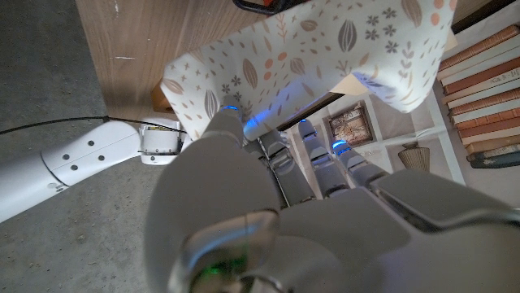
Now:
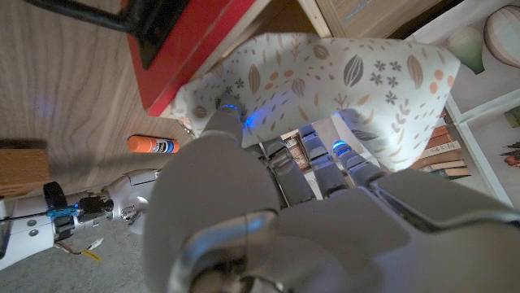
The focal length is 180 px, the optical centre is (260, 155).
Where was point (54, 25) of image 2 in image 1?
out of view
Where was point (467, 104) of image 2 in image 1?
out of view
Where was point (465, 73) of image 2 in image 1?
out of view
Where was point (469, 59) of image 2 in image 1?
out of view
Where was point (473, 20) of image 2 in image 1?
out of view
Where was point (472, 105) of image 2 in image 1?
out of view
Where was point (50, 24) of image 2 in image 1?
out of view
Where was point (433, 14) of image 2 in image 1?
out of view
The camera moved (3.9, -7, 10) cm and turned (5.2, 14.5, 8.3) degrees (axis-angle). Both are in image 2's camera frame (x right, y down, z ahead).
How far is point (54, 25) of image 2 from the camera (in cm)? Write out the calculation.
In image 1: out of view, so can't triangulate
Estimated depth ≈ 13.1 cm
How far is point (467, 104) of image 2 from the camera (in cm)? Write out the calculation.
In image 1: out of view, so can't triangulate
Estimated depth ≈ 34.7 cm
